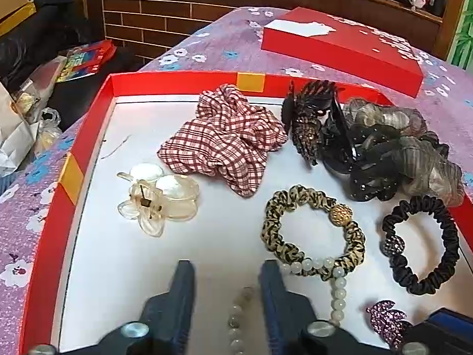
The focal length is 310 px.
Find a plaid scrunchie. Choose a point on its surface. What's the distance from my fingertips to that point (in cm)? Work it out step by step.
Where the fingertips would meet: pixel (228, 271), depth: about 13.1 cm
Plaid scrunchie: pixel (226, 139), depth: about 17.5 cm
Ahead = object depth - fingertip depth = 17.5 - 13.1 = 4.4 cm
Right of the fingertips: about -0.1 cm
Down from the fingertips: about -6.3 cm
Straight-line distance = sqrt(ahead^2 + right^2 + down^2) = sqrt(4.4^2 + (-0.1)^2 + (-6.3)^2) = 7.7 cm
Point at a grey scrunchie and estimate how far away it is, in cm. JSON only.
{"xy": [384, 154], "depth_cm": 16.8}
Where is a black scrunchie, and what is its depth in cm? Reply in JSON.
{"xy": [424, 251], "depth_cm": 17.5}
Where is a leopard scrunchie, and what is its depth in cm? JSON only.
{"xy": [313, 226], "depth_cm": 17.8}
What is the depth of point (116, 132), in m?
0.231
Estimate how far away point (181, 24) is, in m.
0.847
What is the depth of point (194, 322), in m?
0.135
